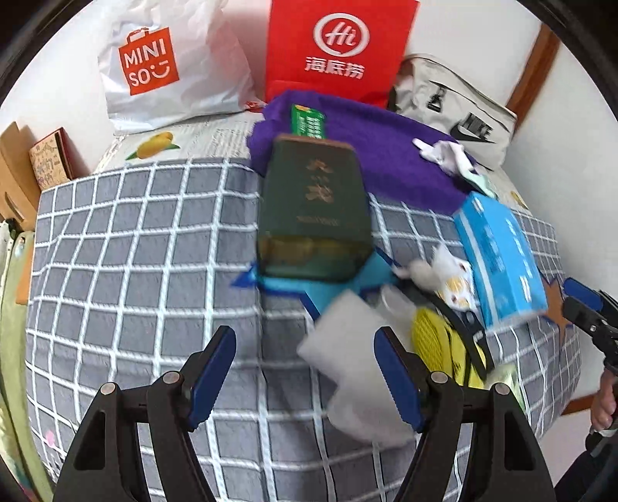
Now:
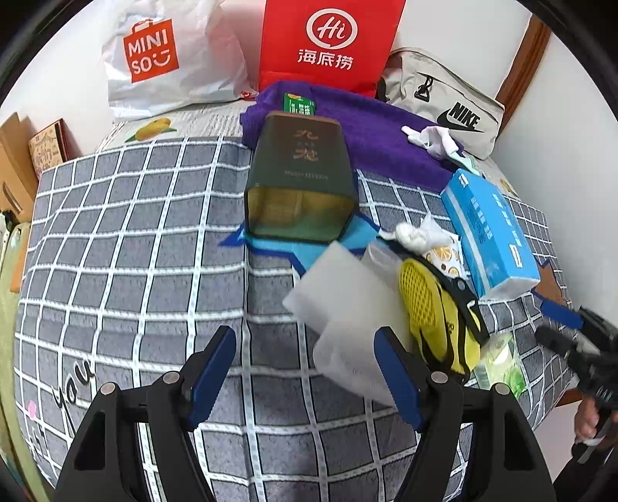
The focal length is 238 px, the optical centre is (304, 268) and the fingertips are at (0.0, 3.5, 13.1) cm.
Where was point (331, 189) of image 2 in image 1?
[346, 234]
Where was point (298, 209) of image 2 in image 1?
[310, 246]
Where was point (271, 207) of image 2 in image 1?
[282, 243]
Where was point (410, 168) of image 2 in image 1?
[424, 191]
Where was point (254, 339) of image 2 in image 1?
[270, 387]
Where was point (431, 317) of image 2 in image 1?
[439, 360]
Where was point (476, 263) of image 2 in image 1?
[486, 292]
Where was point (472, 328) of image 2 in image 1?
[477, 364]
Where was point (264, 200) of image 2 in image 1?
[275, 239]
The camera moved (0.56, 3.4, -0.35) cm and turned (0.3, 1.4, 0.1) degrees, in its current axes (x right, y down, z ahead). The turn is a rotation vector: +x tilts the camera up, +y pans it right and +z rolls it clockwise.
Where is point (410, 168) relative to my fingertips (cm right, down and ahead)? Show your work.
Match in image 1: (424, 191)
Lens distortion: too large to triangulate
Depth ≈ 25.4 cm
Right of the camera ≈ 13.1 cm
Down from the camera ≈ -12.4 cm
Offset = (right, down, depth) - fingertips = (13.1, -12.4, 25.4) - (0.0, 3.5, 13.1) = (13.1, -15.9, 12.3) cm
Between the fingers? no
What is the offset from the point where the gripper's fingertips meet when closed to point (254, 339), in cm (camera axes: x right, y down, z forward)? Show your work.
Match in image 1: (270, 387)
Lens distortion: too large to triangulate
Depth ≈ 14.8 cm
Right of the camera ≈ -3.3 cm
Down from the camera ≈ 4.7 cm
Offset = (right, down, depth) - fingertips = (-3.3, 4.7, 14.8) - (0.0, 3.5, 13.1) = (-3.3, 1.2, 1.7) cm
Between the fingers? maybe
